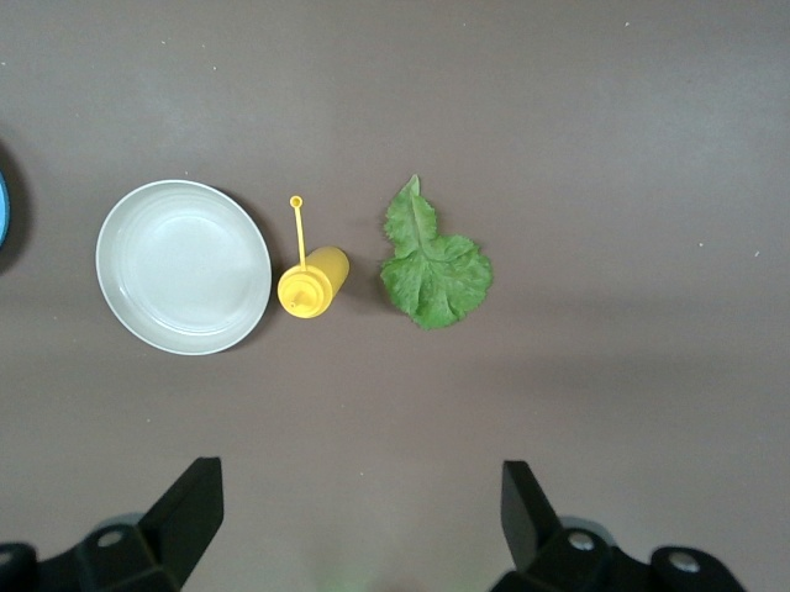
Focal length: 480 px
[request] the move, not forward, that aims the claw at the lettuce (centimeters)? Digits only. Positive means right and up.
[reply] 5.9, 4.0
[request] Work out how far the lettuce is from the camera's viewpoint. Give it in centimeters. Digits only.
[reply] 53.7
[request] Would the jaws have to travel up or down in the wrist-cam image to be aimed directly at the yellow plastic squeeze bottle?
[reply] up
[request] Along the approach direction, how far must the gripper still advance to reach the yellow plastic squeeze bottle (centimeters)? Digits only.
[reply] 24.3
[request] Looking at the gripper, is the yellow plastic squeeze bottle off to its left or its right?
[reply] left
